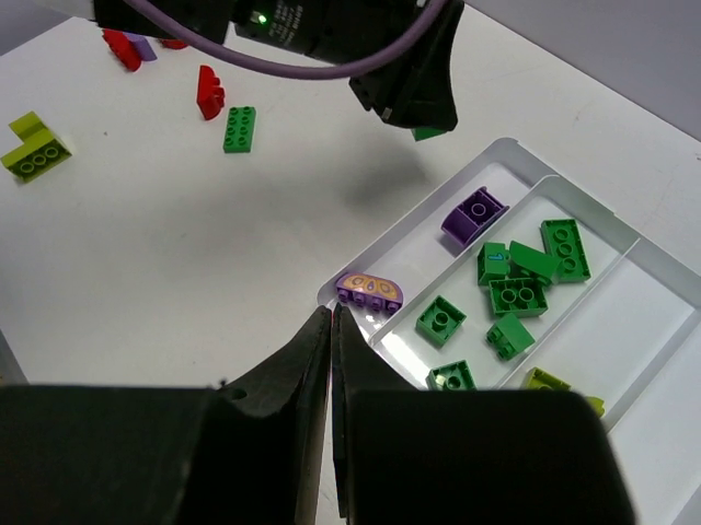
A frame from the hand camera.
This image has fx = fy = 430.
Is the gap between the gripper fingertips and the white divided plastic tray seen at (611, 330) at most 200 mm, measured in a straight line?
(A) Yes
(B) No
B
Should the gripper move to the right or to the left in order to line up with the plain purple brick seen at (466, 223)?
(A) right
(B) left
A
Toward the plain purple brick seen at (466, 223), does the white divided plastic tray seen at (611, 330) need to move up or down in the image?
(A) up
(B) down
A
